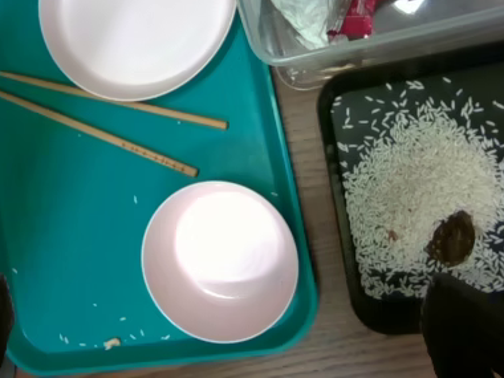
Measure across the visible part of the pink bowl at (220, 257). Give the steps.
Physical size ≈ 11.8 cm
Opposite edges: (220, 182), (220, 342)
Size in the image = 342 - 182 = 160 px
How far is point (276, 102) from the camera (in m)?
0.34
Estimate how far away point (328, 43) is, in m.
0.33
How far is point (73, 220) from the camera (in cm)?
40.1
